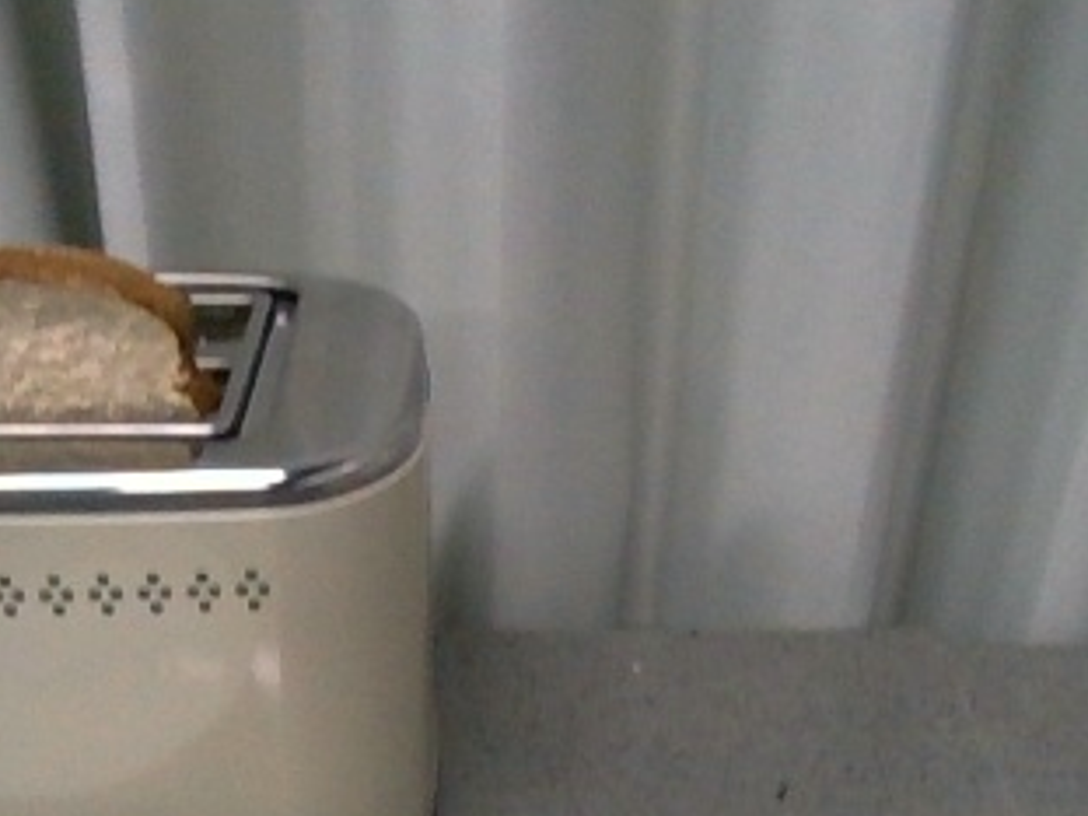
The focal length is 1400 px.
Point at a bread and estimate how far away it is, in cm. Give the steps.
Location: (36, 334)
Opposite edges: (36, 246), (36, 422)
Apparent size = 422 - 246 = 176 px
Actual size ≈ 4.9 cm
Depth = focal length × actual size / apparent size = 1400 × 4.9 / 176 = 39.0 cm
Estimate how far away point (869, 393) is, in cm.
56.8
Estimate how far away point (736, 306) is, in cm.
57.5
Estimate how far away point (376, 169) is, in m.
0.56
